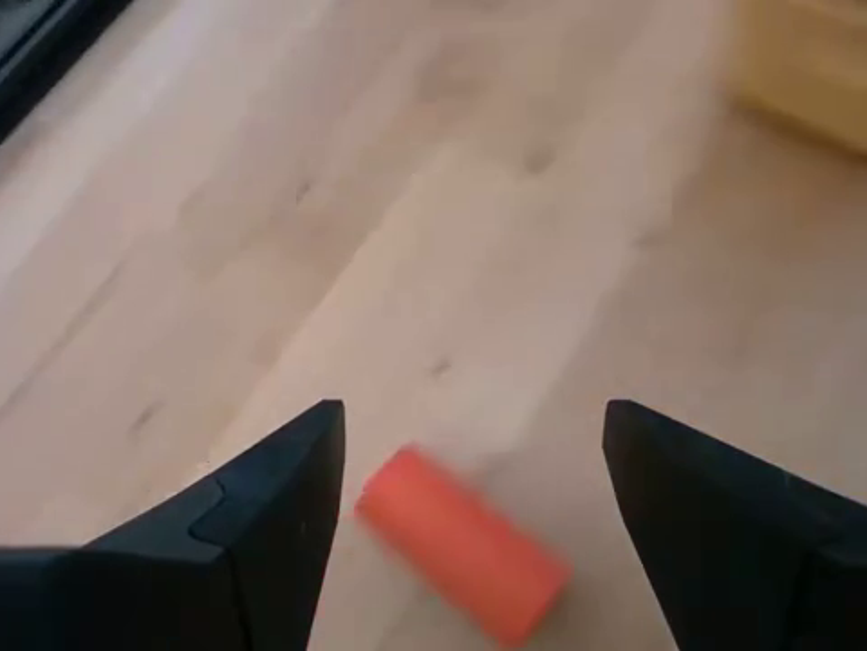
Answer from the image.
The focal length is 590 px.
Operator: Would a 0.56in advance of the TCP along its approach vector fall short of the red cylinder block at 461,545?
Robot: Yes.
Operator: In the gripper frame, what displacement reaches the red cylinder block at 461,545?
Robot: Right 0.1in, down 2.2in, forward 1.4in.
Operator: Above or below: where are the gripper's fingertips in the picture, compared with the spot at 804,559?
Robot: Above.
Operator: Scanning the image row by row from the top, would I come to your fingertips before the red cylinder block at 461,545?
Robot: Yes.
